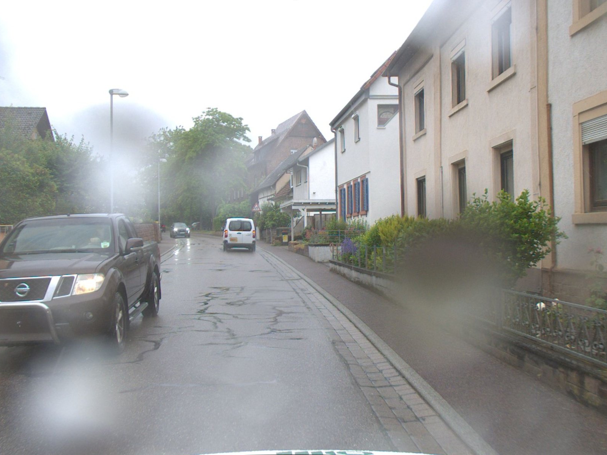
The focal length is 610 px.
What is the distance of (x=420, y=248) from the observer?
11768mm

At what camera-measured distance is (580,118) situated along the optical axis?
353 inches

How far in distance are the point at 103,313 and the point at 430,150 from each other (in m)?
12.4

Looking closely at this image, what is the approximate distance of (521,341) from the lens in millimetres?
6313

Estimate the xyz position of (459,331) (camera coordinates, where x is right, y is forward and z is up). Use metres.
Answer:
(2.04, 8.04, -1.29)

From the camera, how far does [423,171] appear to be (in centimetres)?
1808

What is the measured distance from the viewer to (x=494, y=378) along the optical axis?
19.7 ft

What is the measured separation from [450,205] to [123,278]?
10105 millimetres

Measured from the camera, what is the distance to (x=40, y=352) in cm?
658

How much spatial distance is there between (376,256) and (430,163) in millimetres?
4283

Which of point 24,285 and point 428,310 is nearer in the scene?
point 24,285

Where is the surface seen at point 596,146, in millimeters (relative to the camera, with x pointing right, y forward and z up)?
(4201, 8861, 1106)

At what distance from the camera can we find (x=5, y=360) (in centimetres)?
640

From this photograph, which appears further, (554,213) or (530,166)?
(530,166)

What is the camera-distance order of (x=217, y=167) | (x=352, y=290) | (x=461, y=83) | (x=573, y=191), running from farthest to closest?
1. (x=217, y=167)
2. (x=461, y=83)
3. (x=352, y=290)
4. (x=573, y=191)

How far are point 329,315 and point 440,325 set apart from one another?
2416 millimetres

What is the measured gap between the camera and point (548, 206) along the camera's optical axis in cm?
1001

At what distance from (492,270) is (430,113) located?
380 inches

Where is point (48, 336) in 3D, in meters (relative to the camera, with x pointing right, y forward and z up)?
(-2.76, 6.61, -1.12)

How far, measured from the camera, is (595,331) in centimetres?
512

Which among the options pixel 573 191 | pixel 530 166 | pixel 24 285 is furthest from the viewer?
pixel 530 166

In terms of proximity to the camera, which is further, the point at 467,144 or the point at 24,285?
the point at 467,144

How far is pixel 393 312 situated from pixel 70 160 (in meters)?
19.5
